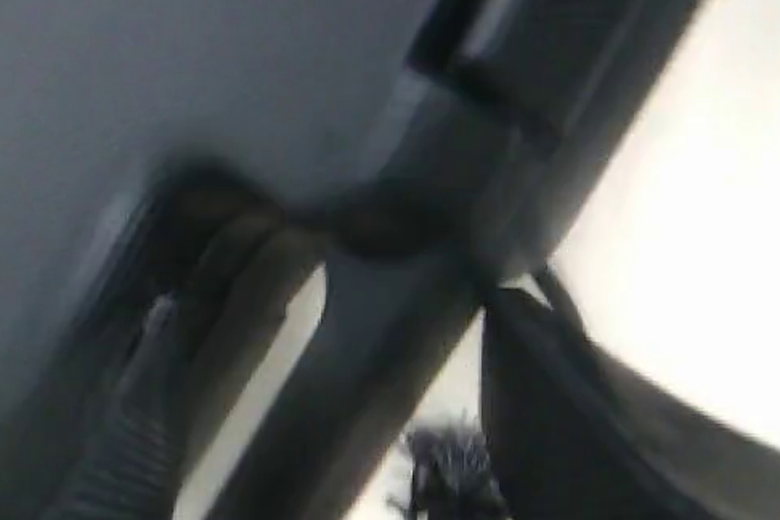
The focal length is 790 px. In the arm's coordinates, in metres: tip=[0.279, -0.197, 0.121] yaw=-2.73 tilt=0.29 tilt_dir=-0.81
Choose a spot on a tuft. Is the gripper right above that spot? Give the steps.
Tuft: pixel (455, 487)
Spot straight below the gripper: (370, 235)
Offset right in the image: about 0.028 m
Offset up in the image: about -0.081 m
Image right, in the arm's axes = (cos(yaw), sin(yaw)) = (cos(-2.73), sin(-2.73)) = (-0.916, -0.400)
Image up, in the arm's axes = (-sin(yaw), cos(yaw)) = (0.400, -0.916)
Move = offset right * image right + offset up * image up = 0.028 * (-0.916, -0.400) + (-0.081) * (0.400, -0.916) = (-0.058, 0.063) m
Goal = tip + move = (0.279, -0.197) + (-0.058, 0.063) = (0.221, -0.134) m
Distance to move = sqrt((-0.058)^2 + 0.063^2) = 0.086 m
Lined up (within 0.02 m)? 0.086 >= 0.02, so no
